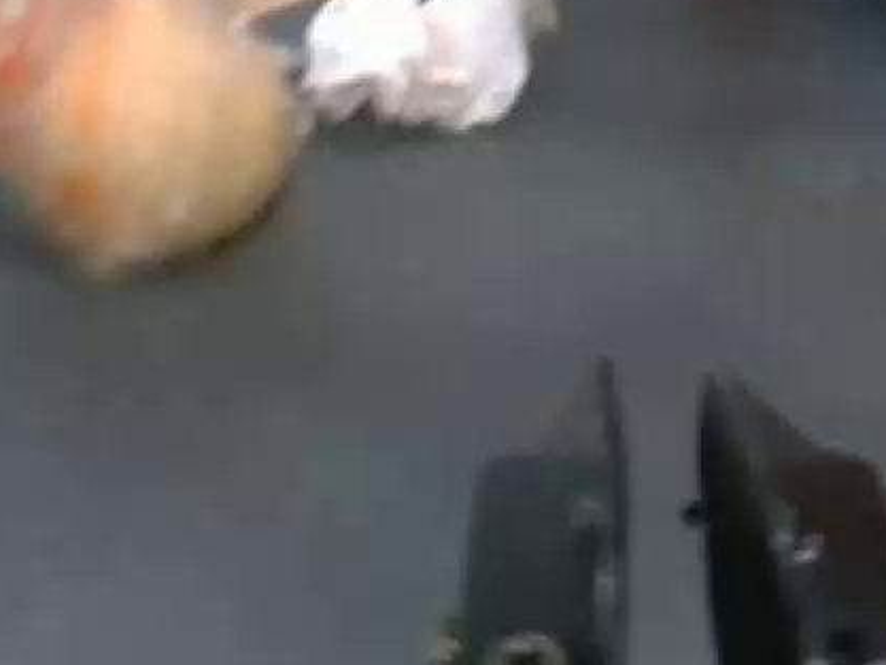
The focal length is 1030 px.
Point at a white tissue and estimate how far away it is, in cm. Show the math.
Position in the image: (443, 64)
Endpoints: (306, 42), (527, 51)
Apparent size = sqrt((527 - 306)^2 + (51 - 42)^2) = 221 px
Physical size ≈ 7.9 cm
Depth = focal length * physical size / apparent size = 1030 * 7.9 / 221 = 36.8 cm
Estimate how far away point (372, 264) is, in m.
0.325
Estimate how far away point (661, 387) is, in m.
0.283
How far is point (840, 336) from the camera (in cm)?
29.9
